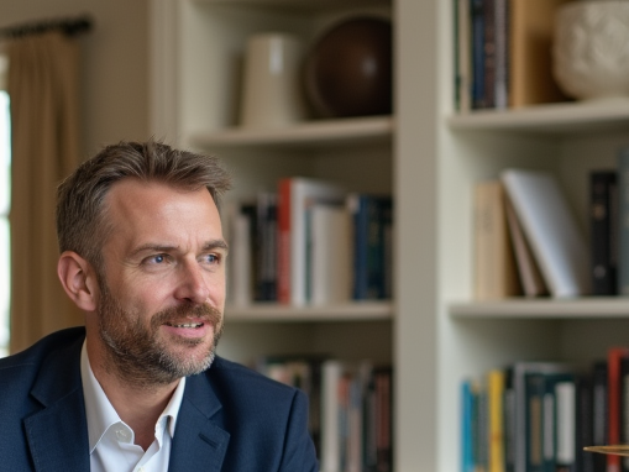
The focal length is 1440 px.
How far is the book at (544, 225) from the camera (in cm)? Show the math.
Edges: (522, 170), (578, 296)
Real size ≈ 32.3 cm
Size in the image = √((578 − 522)² + (296 − 170)²) = 138 px
Distance = focal length × real size / size in the image = 1440 × 32.3 / 138 = 337.0 cm
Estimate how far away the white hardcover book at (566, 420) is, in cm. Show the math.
Edges: (565, 380), (565, 468)
Real size ≈ 20.3 cm
Size in the image = 468 − 380 = 88 px
Distance = focal length × real size / size in the image = 1440 × 20.3 / 88 = 332.2 cm
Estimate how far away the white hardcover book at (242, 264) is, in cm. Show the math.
Edges: (241, 211), (240, 306)
Real size ≈ 25.3 cm
Size in the image = √((241 − 240)² + (306 − 211)²) = 95 px
Distance = focal length × real size / size in the image = 1440 × 25.3 / 95 = 383.5 cm
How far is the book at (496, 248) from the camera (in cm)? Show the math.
Edges: (485, 181), (497, 299)
Real size ≈ 28.5 cm
Size in the image = √((497 − 485)² + (299 − 181)²) = 119 px
Distance = focal length × real size / size in the image = 1440 × 28.5 / 119 = 344.9 cm
